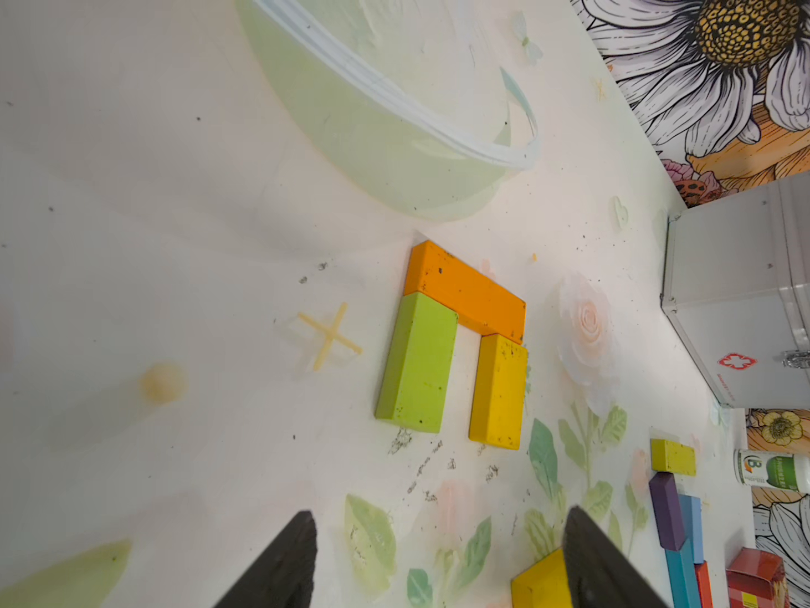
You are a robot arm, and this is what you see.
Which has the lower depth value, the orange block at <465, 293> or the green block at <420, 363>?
the green block
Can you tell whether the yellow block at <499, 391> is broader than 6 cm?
no
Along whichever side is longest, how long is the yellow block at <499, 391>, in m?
0.060 m
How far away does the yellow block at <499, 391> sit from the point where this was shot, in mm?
217 mm
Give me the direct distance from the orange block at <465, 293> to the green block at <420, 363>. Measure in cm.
5.0 cm
